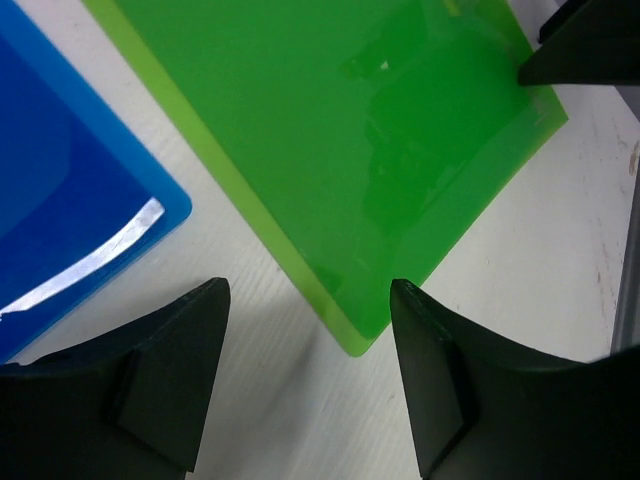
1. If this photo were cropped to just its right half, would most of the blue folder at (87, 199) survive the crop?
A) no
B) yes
A
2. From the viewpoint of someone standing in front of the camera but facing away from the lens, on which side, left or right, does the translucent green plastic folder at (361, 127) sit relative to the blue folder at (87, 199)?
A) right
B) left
A
